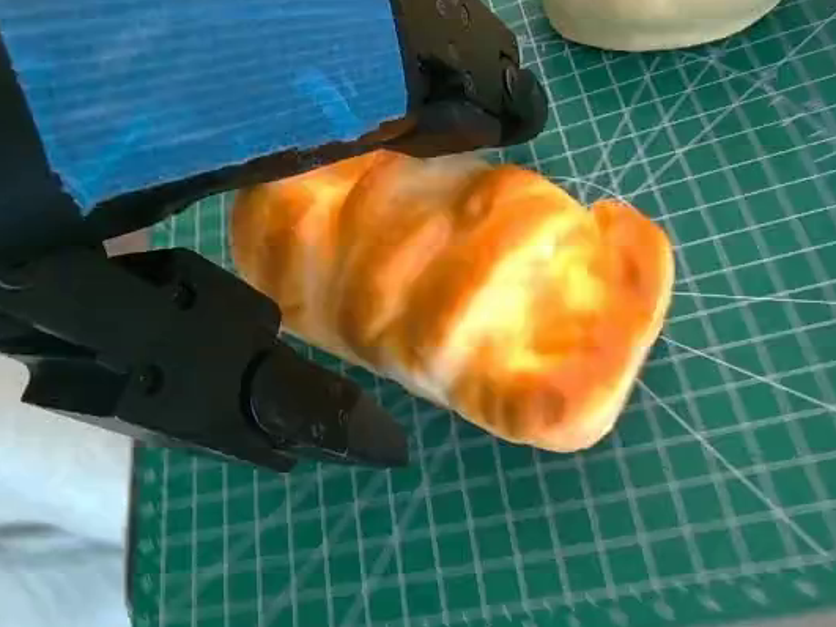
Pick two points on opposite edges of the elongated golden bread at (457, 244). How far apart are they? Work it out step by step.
Physical span ≈ 4.9 cm
Edge pixels: (392, 378), (496, 166)
Span in the image = sqrt((496 - 392)^2 + (378 - 166)^2) = 236 px
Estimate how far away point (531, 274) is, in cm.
11.5
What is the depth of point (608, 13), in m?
0.17
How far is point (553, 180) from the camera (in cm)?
17.7
